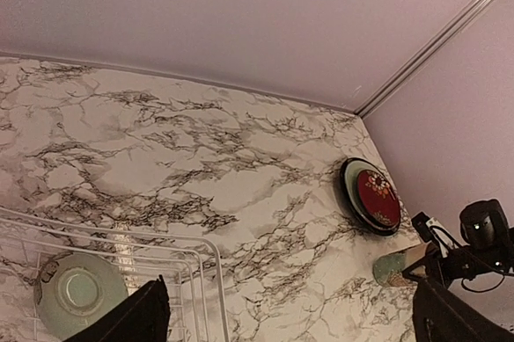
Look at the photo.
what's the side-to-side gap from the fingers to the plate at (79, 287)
21.2 cm to the left.

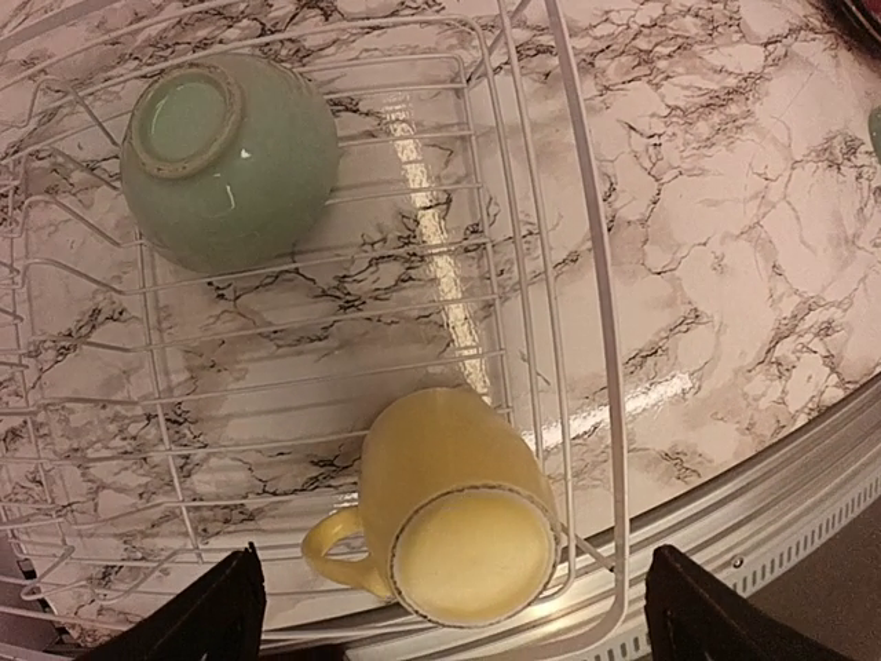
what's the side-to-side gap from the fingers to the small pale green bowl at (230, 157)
9.0 cm to the left.

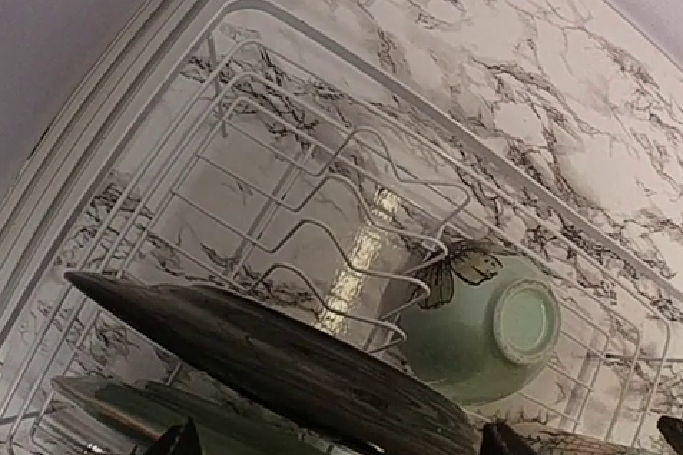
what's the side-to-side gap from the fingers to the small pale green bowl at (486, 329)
8.8 cm to the right.

